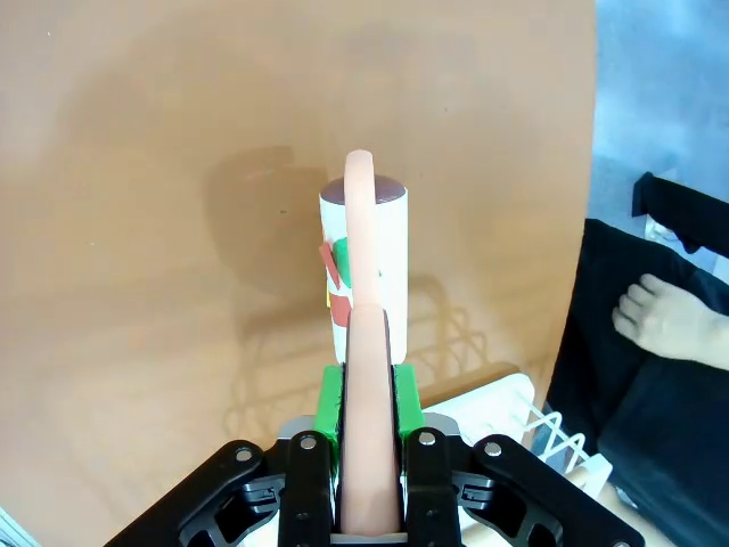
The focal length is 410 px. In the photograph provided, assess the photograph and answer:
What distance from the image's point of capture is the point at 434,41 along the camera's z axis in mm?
217

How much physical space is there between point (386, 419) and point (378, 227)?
0.09 m

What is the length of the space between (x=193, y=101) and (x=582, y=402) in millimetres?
552

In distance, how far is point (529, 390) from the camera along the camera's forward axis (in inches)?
14.76

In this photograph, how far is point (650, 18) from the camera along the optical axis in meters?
1.15

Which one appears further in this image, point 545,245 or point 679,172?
point 679,172

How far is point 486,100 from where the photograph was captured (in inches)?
9.66

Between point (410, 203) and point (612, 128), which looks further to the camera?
point (612, 128)

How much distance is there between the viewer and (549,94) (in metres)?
0.26

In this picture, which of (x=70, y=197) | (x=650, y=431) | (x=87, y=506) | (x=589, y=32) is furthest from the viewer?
(x=650, y=431)

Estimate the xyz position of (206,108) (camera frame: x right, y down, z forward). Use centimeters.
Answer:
(-8.2, -8.9, 19.2)

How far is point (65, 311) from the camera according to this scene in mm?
205

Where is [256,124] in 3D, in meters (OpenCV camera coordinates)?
(-0.057, -0.083, 0.205)

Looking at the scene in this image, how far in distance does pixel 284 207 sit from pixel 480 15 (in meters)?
0.17

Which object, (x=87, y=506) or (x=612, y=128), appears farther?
(x=612, y=128)

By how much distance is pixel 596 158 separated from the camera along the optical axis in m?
1.34

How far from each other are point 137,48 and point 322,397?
0.617 feet

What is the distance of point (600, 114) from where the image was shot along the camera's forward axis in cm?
126.5

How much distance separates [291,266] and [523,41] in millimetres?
217

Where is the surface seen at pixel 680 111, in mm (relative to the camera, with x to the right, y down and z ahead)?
(1509, -804, 1434)

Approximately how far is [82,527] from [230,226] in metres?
0.34

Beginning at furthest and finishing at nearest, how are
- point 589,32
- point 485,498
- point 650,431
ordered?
1. point 650,431
2. point 589,32
3. point 485,498

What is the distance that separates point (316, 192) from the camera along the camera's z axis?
0.767ft
